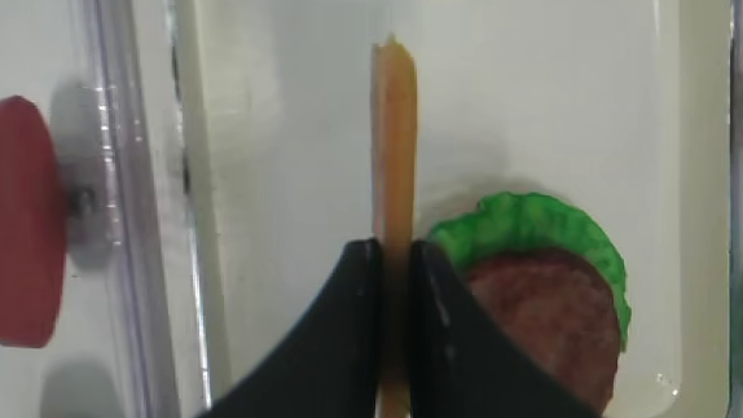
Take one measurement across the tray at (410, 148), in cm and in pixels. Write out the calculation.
Physical size: about 25.0 cm
Endpoints: (189, 148), (728, 148)
Size in the image = 728 - 189 = 539 px
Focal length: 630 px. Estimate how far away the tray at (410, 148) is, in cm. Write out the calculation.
Distance from the camera = focal length * physical size / size in the image = 630 * 25.0 / 539 = 29.2 cm
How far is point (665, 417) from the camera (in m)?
0.340
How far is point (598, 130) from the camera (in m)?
0.311
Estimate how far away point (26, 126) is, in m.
0.204
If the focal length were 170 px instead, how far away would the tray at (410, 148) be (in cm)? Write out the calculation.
Distance from the camera = focal length * physical size / size in the image = 170 * 25.0 / 539 = 7.9 cm
